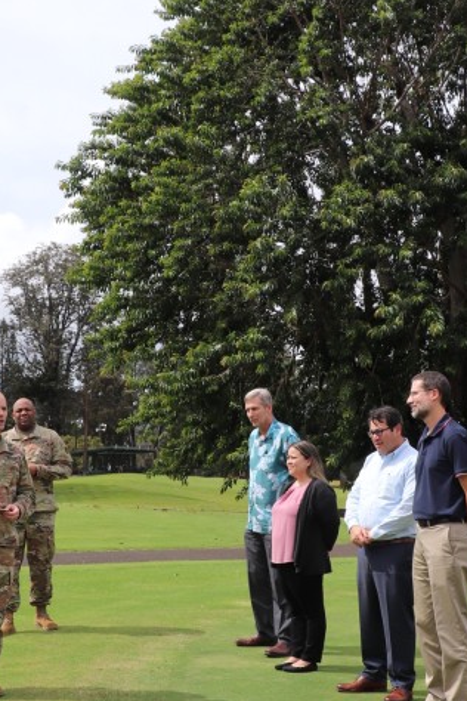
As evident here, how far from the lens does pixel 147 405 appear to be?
29419mm

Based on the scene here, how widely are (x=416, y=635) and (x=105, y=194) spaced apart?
24.5 meters

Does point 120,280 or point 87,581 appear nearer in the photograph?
point 87,581

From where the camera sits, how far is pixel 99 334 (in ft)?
101

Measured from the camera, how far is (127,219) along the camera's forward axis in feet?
95.7

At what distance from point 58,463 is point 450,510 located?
499 cm

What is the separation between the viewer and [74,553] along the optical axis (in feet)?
65.4

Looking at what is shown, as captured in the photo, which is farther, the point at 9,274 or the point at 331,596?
the point at 9,274

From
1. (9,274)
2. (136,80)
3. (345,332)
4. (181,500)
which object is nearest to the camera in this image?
(345,332)

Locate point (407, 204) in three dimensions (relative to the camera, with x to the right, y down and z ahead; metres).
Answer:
(4.02, -3.36, 25.91)

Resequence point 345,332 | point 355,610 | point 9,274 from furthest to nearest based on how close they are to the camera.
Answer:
1. point 9,274
2. point 345,332
3. point 355,610

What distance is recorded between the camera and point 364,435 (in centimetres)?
2771

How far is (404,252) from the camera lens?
84.7 feet

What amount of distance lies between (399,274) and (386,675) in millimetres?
18492

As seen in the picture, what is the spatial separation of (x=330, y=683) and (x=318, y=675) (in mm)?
343

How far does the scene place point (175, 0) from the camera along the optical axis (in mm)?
30405

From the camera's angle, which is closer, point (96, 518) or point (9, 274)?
point (96, 518)

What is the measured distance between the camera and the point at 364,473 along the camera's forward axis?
316 inches

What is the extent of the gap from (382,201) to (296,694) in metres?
19.0

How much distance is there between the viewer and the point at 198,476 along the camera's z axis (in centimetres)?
7263

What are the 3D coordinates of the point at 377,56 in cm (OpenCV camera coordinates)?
(359, -729, 2803)

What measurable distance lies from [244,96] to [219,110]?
714 mm

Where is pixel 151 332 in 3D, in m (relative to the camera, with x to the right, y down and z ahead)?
(-2.21, -0.49, 30.16)
